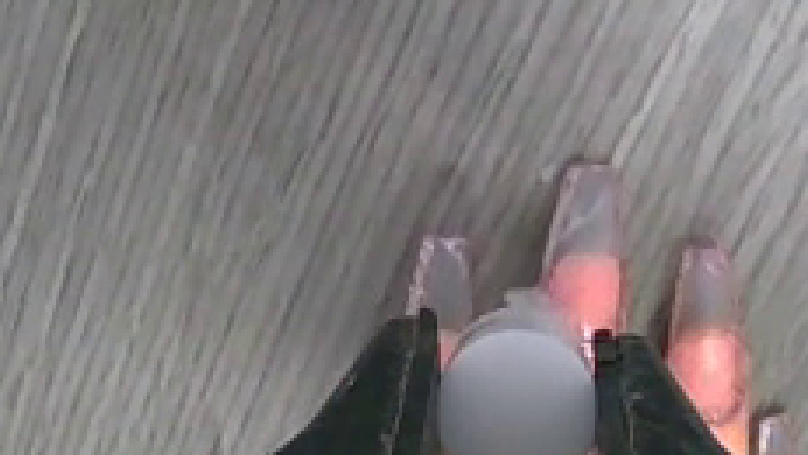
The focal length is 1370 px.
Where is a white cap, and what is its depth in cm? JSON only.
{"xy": [515, 386], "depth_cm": 12.9}
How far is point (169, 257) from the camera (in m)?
0.184
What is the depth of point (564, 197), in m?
0.178
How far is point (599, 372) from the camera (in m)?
0.129
